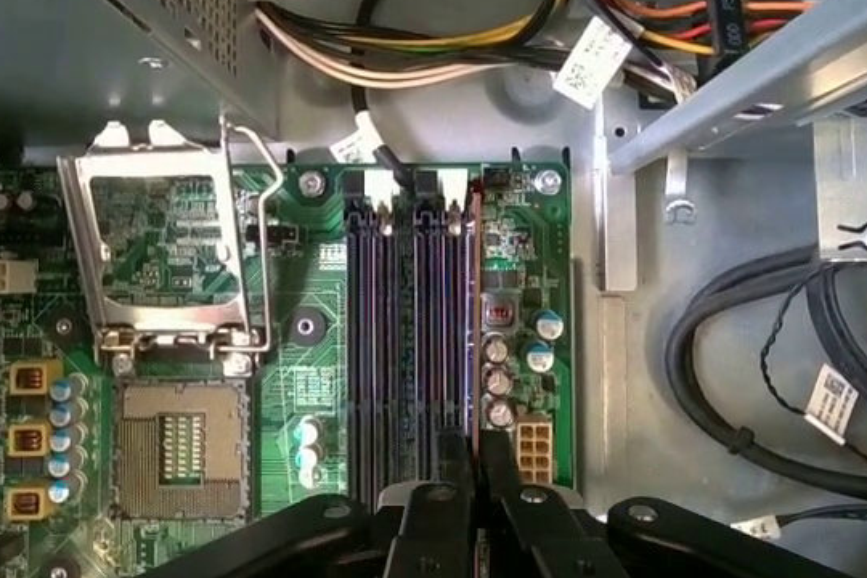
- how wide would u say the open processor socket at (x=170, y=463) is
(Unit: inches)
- ~1.6 inches.
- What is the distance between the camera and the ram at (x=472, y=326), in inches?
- ~7.3 inches.
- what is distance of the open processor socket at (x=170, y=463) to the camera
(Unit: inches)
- ~7.5 inches.
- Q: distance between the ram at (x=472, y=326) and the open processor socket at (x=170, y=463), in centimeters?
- ~10.0 centimeters.
